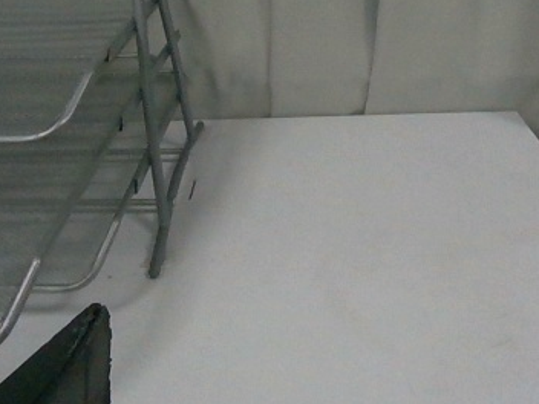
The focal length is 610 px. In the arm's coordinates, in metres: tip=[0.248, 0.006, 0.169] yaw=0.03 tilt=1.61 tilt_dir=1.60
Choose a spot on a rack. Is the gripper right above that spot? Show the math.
Rack: pixel (39, 124)
Where the gripper would land: below the picture
Error right in the picture ≈ -0.172 m
Error up in the picture ≈ 0.281 m
Picture right, in the arm's axes = (cos(yaw), sin(yaw)) = (cos(0.03), sin(0.03)) = (1.000, 0.030)
Picture up, in the arm's axes = (-sin(yaw), cos(yaw)) = (-0.030, 1.000)
Move = error right × picture right + error up × picture up = -0.172 × (1.000, 0.030) + 0.281 × (-0.030, 1.000) = (-0.180, 0.276) m
New position = tip + move = (0.248, 0.006) + (-0.180, 0.276) = (0.068, 0.282) m
Distance to move = √((-0.180)² + 0.276²) = 0.330 m
Lined up (within 0.02 m)? 0.330 ≥ 0.02, so no
